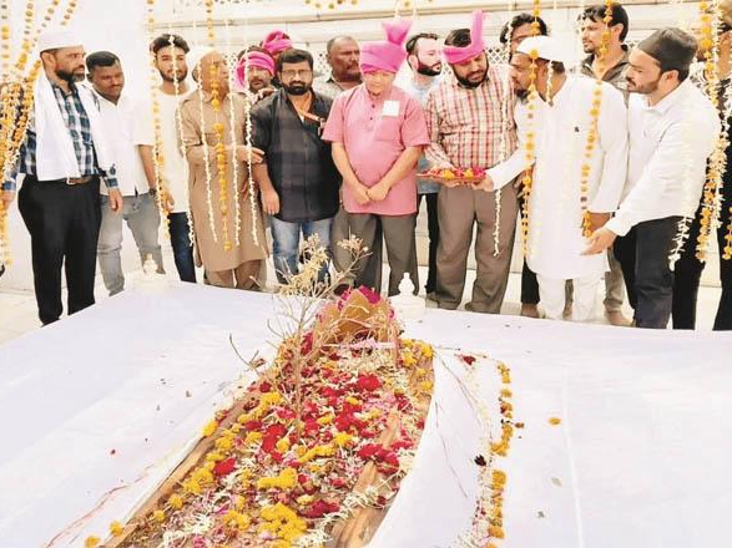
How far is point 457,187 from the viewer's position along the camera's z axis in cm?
315

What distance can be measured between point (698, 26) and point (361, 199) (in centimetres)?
155

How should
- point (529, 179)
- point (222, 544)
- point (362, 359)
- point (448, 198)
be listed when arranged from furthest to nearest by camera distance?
point (448, 198) > point (529, 179) > point (362, 359) > point (222, 544)

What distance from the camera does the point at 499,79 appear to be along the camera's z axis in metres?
3.07

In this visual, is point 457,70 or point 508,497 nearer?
point 508,497

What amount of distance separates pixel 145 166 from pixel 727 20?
276 centimetres

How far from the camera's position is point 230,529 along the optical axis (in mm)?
1114

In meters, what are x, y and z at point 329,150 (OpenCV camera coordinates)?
(-0.18, -0.62, 3.23)

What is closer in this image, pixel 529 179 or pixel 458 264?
pixel 529 179

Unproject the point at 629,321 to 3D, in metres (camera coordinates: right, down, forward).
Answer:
(1.38, 0.25, 3.37)

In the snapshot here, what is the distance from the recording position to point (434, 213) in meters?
3.75

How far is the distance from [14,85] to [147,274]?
1.00m

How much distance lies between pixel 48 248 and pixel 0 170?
39 centimetres

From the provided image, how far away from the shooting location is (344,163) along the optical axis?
3077mm

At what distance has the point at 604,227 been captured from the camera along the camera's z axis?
258cm

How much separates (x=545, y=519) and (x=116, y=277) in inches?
110

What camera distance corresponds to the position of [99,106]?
310 centimetres

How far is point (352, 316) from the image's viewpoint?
5.72 ft

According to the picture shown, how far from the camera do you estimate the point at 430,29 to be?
4.45 m

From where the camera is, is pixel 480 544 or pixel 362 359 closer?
pixel 480 544

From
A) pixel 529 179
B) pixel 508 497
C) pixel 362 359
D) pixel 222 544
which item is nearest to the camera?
pixel 222 544

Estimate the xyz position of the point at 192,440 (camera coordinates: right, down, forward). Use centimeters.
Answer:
(-38, 37, 141)

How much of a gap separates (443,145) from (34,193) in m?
1.89
